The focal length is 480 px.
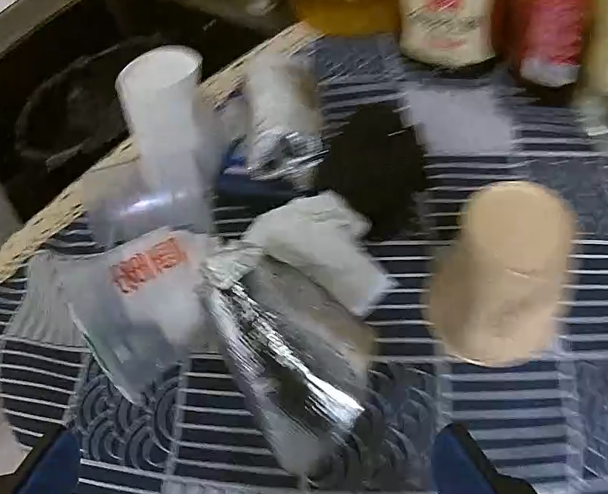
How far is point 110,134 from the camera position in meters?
0.454

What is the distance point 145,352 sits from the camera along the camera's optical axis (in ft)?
0.716

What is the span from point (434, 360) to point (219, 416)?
11.9cm

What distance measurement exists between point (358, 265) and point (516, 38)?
0.235 m

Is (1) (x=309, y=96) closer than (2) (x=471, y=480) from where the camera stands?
No

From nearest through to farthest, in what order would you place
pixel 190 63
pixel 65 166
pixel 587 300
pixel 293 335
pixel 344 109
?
pixel 293 335
pixel 587 300
pixel 190 63
pixel 344 109
pixel 65 166

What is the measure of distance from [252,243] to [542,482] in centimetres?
19.5

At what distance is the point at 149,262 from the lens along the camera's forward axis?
0.224 metres

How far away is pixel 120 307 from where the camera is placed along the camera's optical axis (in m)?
0.213

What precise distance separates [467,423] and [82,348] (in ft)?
0.764

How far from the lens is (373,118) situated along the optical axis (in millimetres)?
247

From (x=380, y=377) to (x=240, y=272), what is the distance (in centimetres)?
10.5

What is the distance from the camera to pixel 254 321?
0.597ft

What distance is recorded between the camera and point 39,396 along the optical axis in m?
0.258

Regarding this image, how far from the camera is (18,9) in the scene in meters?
0.601

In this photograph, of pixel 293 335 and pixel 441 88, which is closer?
pixel 293 335

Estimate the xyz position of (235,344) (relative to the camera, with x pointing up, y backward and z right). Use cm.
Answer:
(-3.8, -18.2, -2.6)

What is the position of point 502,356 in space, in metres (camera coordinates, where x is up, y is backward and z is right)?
(-0.054, -0.231, 0.106)

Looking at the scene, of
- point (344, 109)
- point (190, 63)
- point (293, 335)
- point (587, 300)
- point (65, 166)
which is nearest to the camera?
point (293, 335)

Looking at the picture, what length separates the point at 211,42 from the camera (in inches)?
20.98

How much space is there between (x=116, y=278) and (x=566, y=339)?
24.4cm

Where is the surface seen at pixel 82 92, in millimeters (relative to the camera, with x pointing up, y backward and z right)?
(234, -614, -313)

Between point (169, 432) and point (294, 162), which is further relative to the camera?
point (294, 162)
